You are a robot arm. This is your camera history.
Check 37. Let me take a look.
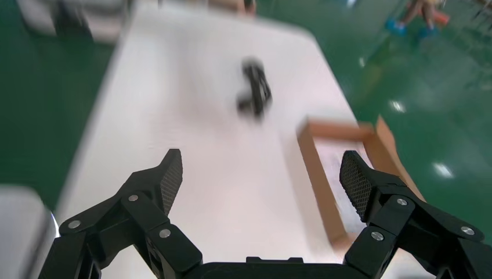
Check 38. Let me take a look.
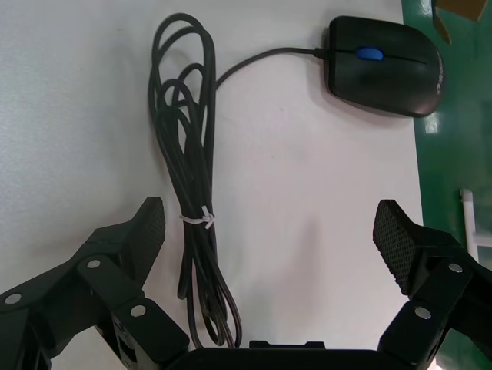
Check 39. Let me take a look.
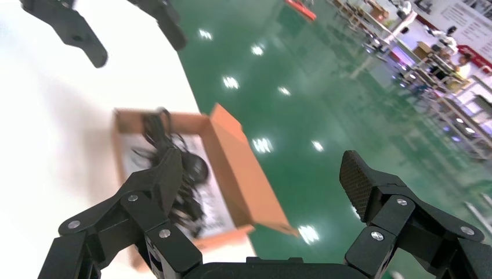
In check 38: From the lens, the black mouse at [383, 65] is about 22.4cm away.
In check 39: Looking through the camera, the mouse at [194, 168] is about 45.8cm away.
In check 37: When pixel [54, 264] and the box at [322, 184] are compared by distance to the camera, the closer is pixel [54, 264].
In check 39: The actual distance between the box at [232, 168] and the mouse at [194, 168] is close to 7.1cm.
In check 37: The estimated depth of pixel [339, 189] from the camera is 47.8cm.
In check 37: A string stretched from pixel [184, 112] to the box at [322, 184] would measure 30.2cm.
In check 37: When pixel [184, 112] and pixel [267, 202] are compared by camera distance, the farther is pixel [184, 112].
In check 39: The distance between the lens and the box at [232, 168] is 48.0cm.
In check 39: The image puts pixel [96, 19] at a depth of 61.0cm.
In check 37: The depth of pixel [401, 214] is 9.2cm.
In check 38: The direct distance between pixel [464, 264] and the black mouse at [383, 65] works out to 16.4cm.
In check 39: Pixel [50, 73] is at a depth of 46.1cm.
